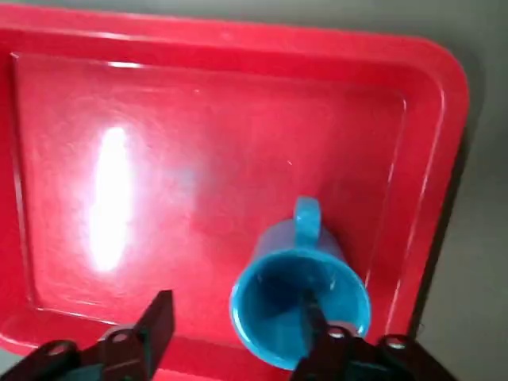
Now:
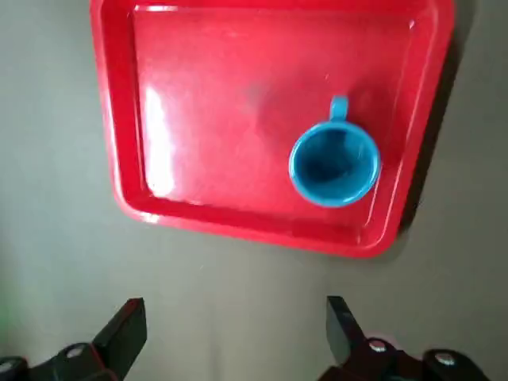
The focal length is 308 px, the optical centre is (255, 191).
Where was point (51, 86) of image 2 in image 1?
out of view
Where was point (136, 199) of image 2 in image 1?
[15, 316]
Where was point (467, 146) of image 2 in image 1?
[480, 264]
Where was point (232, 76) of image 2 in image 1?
[157, 155]
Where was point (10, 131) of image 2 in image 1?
out of view
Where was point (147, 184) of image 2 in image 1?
[36, 292]
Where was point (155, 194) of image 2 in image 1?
[47, 307]
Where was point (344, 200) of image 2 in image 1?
hidden
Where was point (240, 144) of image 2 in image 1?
[169, 245]
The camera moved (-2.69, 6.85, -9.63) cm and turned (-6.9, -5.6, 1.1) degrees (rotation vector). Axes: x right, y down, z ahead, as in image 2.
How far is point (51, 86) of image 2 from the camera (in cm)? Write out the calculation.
In image 1: out of view, so can't triangulate
Estimated depth ≈ 37.7 cm
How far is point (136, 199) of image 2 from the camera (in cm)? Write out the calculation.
In image 1: (15, 316)
Lens distortion: small
With the camera's turn undone = (15, 316) rotated by (6.9, 5.6, -1.1) degrees = (70, 272)
Parallax in y = 272 - 199 = 73 px
Pixels from centre = 272 - 191 = 81 px
Depth = (focal length × move down - pixels from centre × move ahead) / parallax = (308 × 6.85 - 81 × (-9.63)) / 73 = (2109.8 - (-780.03)) / 73 = 2889.83 / 73 = 39.6 cm
